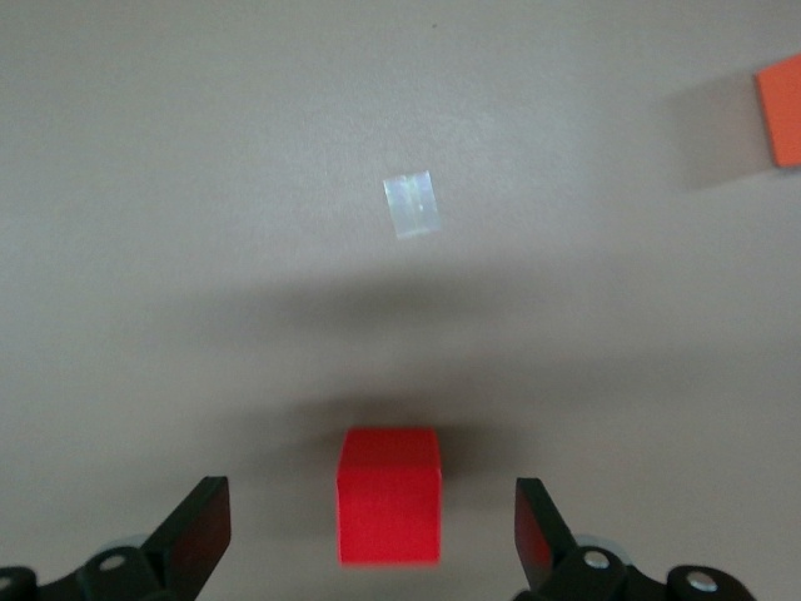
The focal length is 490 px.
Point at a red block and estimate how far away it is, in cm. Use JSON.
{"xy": [389, 511], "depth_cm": 22.2}
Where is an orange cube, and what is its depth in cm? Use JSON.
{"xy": [781, 112], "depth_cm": 23.5}
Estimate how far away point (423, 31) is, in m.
0.237
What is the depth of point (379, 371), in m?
0.263
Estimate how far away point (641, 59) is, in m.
0.240
